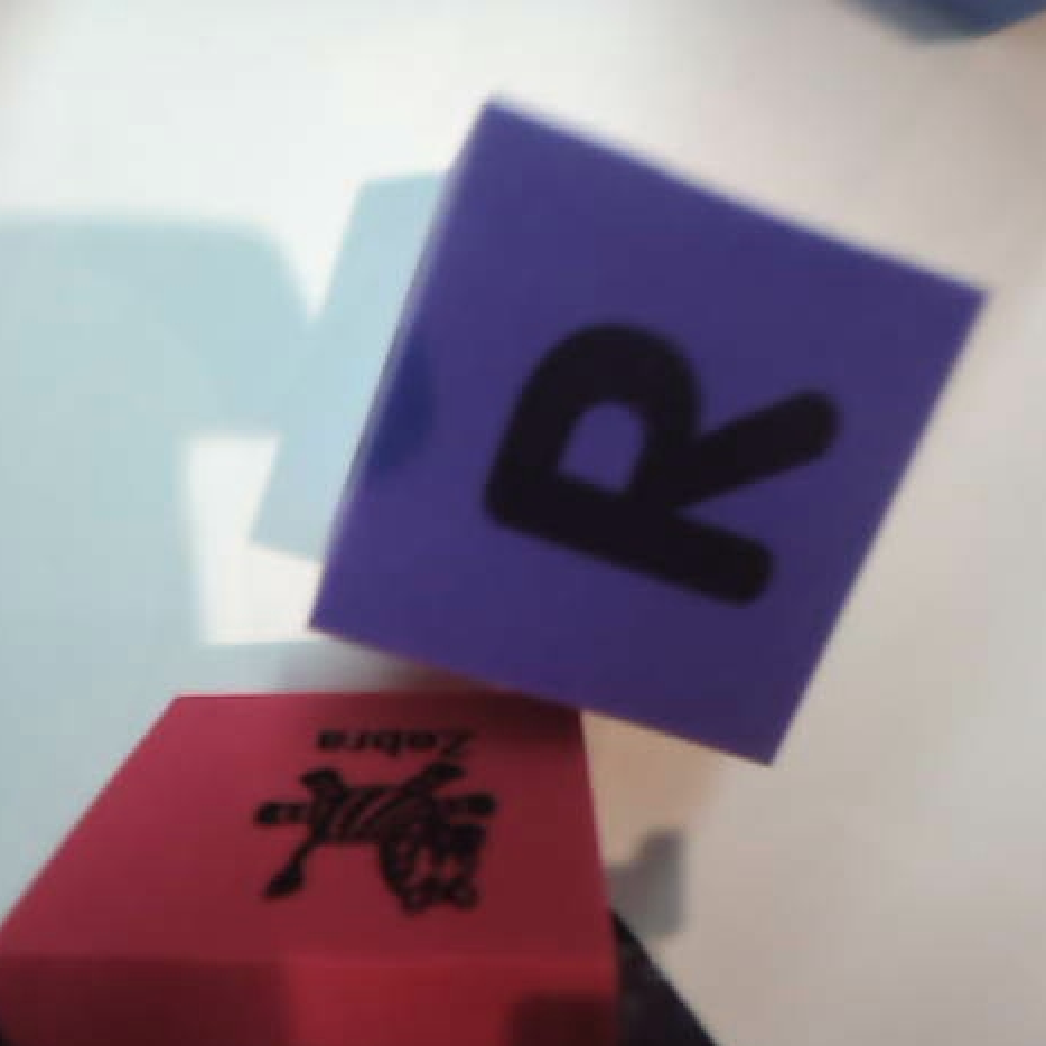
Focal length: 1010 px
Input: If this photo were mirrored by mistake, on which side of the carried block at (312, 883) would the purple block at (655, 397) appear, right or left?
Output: Left.
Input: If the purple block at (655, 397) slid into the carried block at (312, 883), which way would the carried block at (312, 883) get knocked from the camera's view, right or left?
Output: Left.
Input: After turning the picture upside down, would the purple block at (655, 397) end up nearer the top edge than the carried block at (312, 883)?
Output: No.
